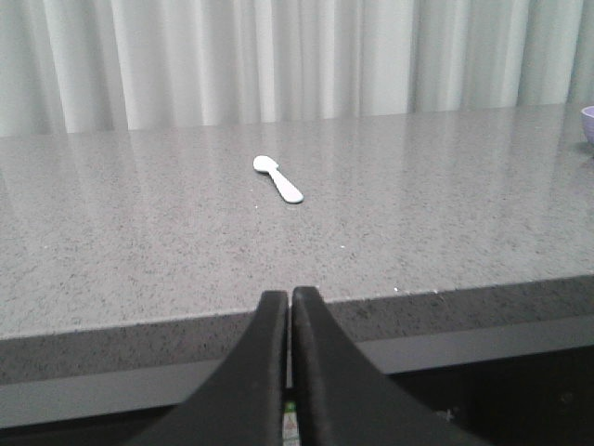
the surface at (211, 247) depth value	42.2 cm.
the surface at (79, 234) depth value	45.8 cm.
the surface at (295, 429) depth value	36.3 cm.
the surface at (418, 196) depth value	51.8 cm.
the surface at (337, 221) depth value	46.6 cm.
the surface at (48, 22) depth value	82.3 cm.
